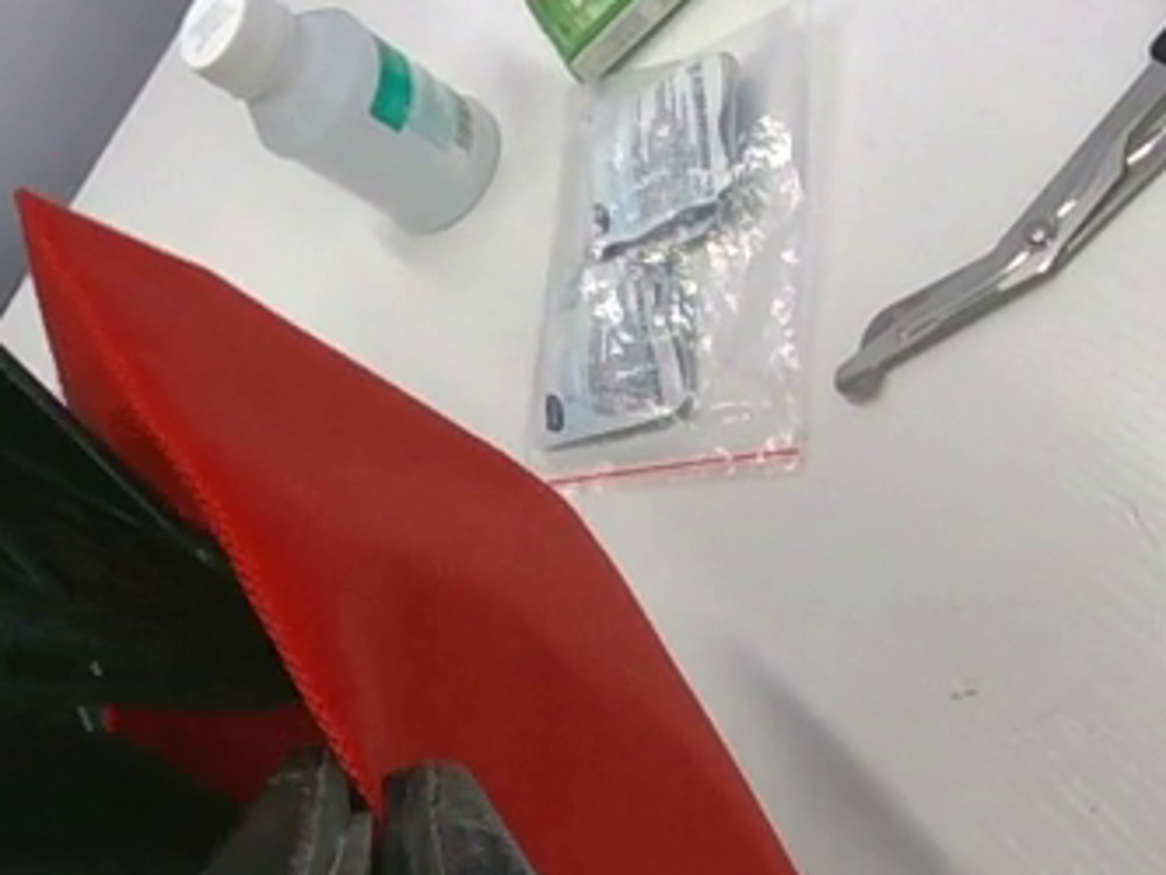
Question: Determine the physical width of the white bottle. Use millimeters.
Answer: roughly 41 millimetres

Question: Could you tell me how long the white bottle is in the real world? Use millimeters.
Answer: roughly 102 millimetres

